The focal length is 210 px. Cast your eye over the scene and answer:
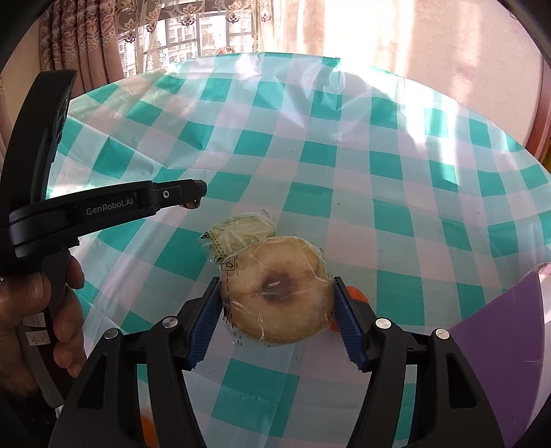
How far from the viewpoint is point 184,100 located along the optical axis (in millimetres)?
342

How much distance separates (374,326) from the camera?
7.1 centimetres

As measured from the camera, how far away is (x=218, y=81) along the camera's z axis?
13.48 inches

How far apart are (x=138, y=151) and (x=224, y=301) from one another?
11.96 inches

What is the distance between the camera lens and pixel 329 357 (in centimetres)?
14.2

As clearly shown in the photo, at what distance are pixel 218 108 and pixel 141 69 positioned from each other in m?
0.804

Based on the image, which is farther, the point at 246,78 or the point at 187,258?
the point at 246,78

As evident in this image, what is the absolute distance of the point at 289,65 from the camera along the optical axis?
0.307m

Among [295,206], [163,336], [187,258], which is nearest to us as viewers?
[163,336]

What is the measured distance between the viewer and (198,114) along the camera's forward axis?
347 millimetres

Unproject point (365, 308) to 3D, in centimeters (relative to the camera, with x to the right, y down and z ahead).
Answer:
(4.0, 3.6, 8.5)

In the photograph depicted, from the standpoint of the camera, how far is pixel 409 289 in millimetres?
177

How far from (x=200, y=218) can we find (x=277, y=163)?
0.147m

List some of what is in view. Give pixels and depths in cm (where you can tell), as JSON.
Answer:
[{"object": "dark core", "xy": [277, 294], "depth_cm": 10.4}, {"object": "orange fruit", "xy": [354, 296]}, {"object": "curtained window", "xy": [172, 31]}, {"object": "purple container", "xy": [509, 331]}]

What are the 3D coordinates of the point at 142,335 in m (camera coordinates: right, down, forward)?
(-0.056, 0.044, 0.067)

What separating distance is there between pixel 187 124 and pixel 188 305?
361mm

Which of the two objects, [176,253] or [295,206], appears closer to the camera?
[176,253]

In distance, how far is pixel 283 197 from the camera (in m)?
0.264
